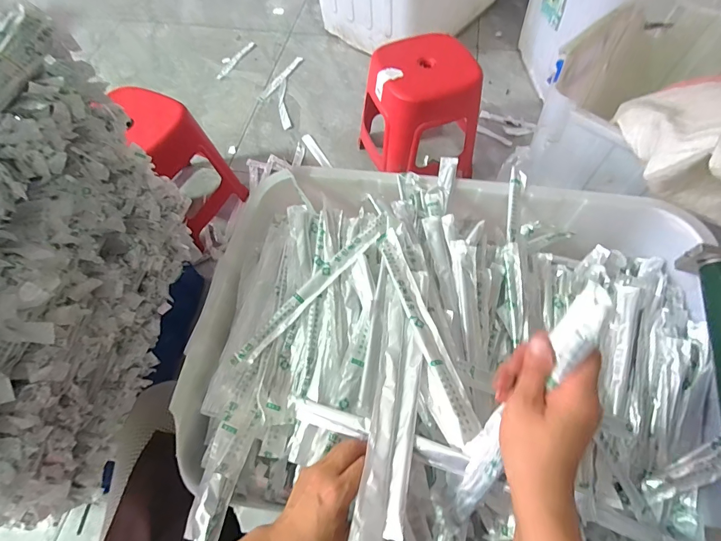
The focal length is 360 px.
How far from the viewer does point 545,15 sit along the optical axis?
114.2 cm

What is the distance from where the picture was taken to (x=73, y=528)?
753mm

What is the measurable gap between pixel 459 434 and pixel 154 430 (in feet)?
1.17

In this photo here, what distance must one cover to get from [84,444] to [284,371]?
38.4cm

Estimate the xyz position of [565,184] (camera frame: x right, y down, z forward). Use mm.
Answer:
(445, -187, 785)

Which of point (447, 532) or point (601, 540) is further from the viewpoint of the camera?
point (601, 540)

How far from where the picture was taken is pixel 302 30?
4.934 feet

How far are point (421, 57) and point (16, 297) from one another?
931 millimetres

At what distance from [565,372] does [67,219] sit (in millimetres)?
625

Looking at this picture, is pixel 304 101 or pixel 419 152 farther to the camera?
pixel 304 101

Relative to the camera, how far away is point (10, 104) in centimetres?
43.5

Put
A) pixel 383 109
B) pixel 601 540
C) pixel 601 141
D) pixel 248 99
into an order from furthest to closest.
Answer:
1. pixel 248 99
2. pixel 383 109
3. pixel 601 141
4. pixel 601 540

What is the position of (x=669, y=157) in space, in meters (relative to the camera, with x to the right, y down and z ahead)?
(0.440, -0.161, 0.515)

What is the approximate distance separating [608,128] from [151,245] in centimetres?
83.7

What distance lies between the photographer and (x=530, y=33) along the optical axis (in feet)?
4.11

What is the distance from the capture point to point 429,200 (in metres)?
0.58

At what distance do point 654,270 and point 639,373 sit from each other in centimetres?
17.1

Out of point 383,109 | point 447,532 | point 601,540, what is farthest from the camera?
point 383,109

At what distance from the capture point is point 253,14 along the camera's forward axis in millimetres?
1565

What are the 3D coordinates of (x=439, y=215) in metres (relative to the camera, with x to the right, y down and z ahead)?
(0.122, -0.084, 0.559)

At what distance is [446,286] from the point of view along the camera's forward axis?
0.49 metres

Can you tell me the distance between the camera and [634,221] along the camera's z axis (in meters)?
0.59

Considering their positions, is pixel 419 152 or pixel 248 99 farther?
pixel 248 99
